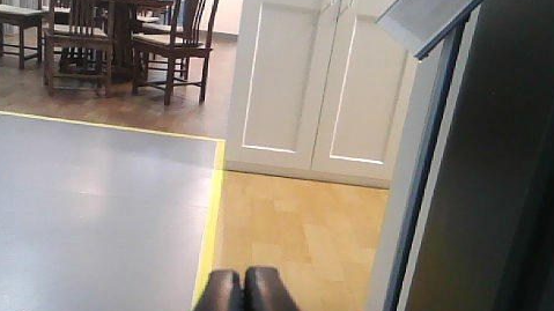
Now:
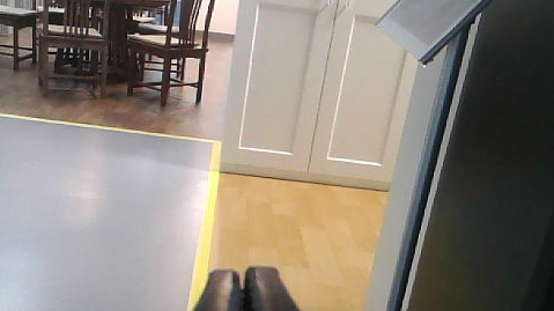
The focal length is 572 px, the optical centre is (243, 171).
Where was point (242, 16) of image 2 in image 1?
[245, 16]
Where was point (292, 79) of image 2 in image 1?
[294, 78]
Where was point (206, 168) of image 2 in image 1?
[210, 166]
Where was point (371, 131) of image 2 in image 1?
[373, 129]
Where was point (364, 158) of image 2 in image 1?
[366, 157]
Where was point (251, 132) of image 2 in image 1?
[254, 130]
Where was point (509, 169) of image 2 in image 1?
[503, 162]
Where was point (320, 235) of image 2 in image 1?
[323, 231]
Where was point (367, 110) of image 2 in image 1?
[369, 109]
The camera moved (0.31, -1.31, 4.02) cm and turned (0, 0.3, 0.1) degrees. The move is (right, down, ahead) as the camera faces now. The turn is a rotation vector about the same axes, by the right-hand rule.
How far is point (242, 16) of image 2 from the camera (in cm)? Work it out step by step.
Match in image 1: (245, 16)
Lens distortion: small
With the camera's turn undone = (245, 16) rotated by (0, -0.3, -0.1) degrees = (242, 16)
Disparity in x = 242 − 242 = 0 px, too small to triangulate
Estimated depth ≈ 288.2 cm
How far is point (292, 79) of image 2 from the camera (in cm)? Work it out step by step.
Match in image 1: (294, 78)
Lens distortion: small
With the camera's turn undone = (294, 78) rotated by (0, -0.3, -0.1) degrees = (291, 78)
Disparity in x = 291 − 292 = -1 px, too small to triangulate
Estimated depth ≈ 301.3 cm
